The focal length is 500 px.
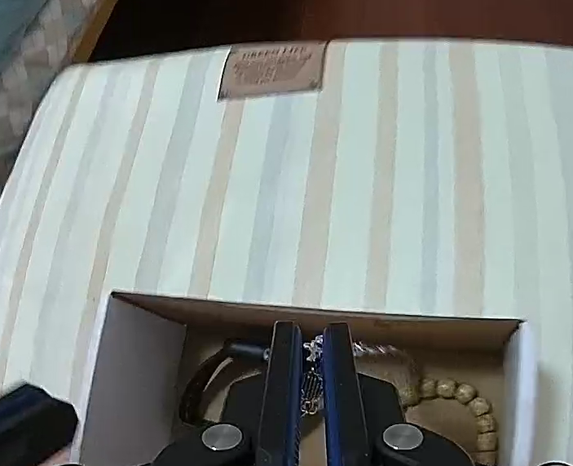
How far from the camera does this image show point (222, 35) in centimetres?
101.6

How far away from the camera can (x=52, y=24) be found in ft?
1.599

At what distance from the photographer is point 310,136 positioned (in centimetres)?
29.6

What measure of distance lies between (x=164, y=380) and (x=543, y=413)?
0.189 meters

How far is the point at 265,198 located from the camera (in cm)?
29.1

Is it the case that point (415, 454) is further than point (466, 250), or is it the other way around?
point (466, 250)

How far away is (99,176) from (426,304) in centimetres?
24.3

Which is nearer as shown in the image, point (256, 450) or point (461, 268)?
point (256, 450)

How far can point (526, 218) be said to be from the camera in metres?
0.234

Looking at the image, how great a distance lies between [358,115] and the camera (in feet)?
0.950

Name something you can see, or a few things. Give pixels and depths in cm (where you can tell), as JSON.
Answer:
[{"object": "striped cloth", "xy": [437, 210], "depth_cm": 25.2}, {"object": "thin silver chain", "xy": [312, 373]}, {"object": "open white cardboard box", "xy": [119, 373], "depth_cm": 22.0}, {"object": "wooden bead bracelet", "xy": [468, 396]}]

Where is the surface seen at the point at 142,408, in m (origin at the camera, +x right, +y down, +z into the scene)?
(-0.073, 0.088, 0.235)

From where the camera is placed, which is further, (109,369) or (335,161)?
(335,161)

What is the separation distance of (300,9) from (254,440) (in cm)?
101.8

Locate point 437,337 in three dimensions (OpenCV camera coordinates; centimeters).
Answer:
(6.0, 4.3, 19.4)

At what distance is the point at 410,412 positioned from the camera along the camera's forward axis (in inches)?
8.65

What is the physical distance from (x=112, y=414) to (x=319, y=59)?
9.57 inches

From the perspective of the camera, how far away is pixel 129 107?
0.362m
